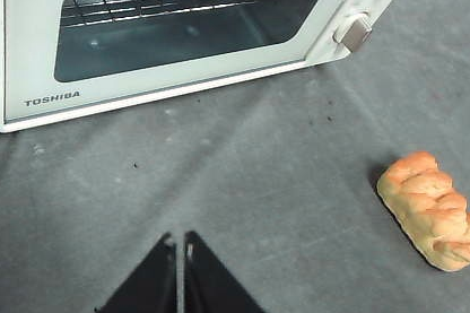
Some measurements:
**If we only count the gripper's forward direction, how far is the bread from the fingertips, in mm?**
About 244 mm.

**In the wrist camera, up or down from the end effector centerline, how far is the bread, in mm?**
Down: 159 mm.

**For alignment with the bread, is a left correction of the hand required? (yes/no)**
No.

